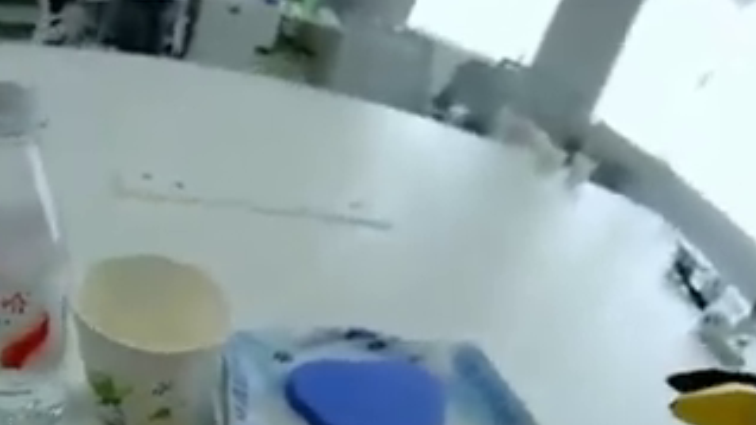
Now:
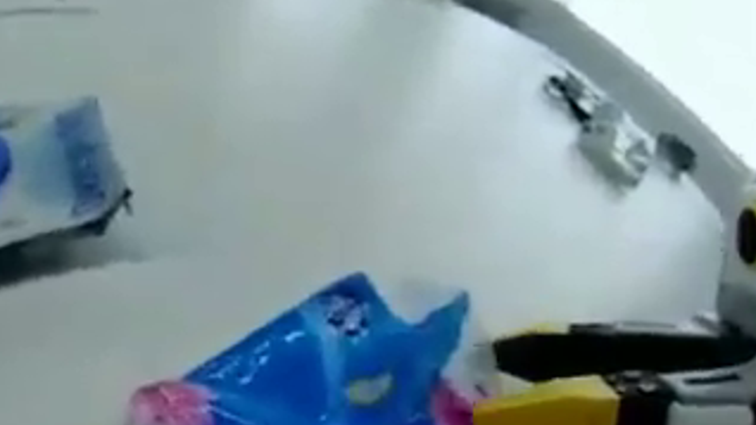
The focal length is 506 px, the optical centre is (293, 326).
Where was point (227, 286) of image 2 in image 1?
out of view
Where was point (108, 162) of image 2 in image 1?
[519, 406]
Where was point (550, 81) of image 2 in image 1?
[673, 267]
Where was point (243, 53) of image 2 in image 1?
[504, 283]
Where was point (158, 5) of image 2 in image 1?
[427, 224]
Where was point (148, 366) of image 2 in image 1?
out of view
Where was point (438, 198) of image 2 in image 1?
[639, 410]
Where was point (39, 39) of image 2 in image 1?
[371, 257]
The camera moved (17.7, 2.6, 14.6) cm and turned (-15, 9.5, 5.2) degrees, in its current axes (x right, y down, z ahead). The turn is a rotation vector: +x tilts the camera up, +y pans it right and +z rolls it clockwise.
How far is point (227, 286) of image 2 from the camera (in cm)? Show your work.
Match in image 1: out of view, so can't triangulate
Depth ≈ 21.3 cm
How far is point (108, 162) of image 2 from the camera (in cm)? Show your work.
Match in image 1: (519, 406)
Lens distortion: too large to triangulate
Depth ≈ 19.4 cm
